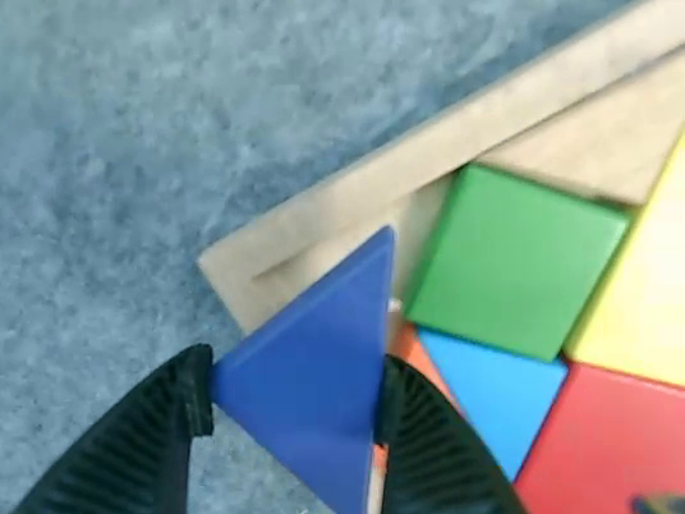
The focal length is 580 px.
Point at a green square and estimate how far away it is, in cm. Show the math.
Position in the image: (519, 251)
Endpoints: (431, 238), (590, 290)
Size in the image = √((590 - 431)² + (290 - 238)²) = 167 px
Actual size ≈ 3.5 cm
Distance = focal length × actual size / size in the image = 580 × 3.5 / 167 = 12.2 cm
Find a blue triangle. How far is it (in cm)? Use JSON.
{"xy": [299, 382], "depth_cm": 11.4}
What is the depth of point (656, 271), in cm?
11.9
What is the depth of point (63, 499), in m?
0.082
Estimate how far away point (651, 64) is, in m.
0.106
